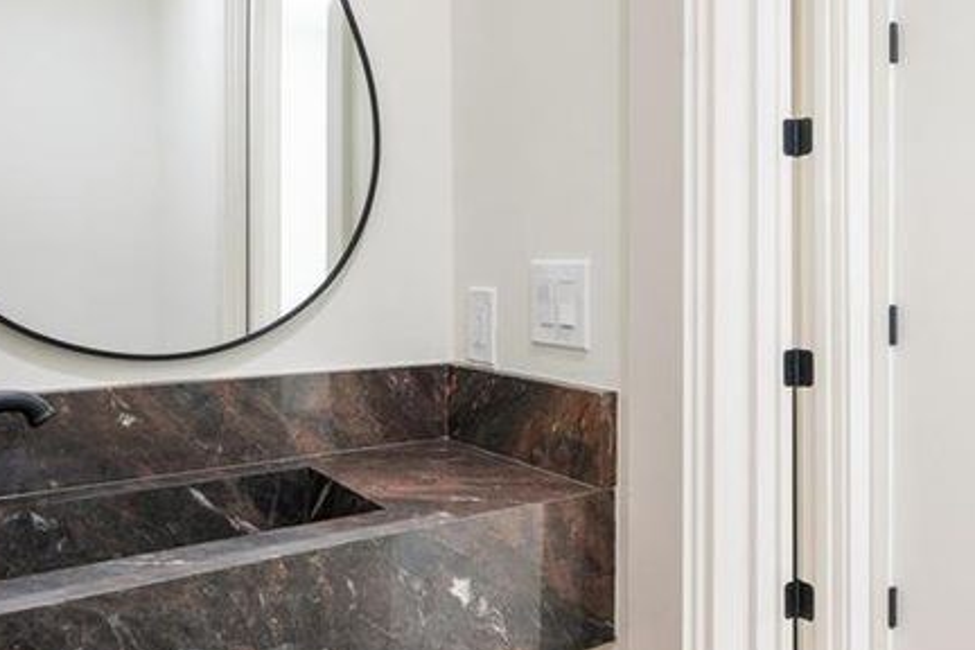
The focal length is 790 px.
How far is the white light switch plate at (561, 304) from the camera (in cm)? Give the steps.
Opposite edges: (561, 258), (561, 349)
True span ~ 12.6 cm
Span in the image = 349 - 258 = 91 px
Depth = focal length * true span / span in the image = 790 * 12.6 / 91 = 109.4 cm
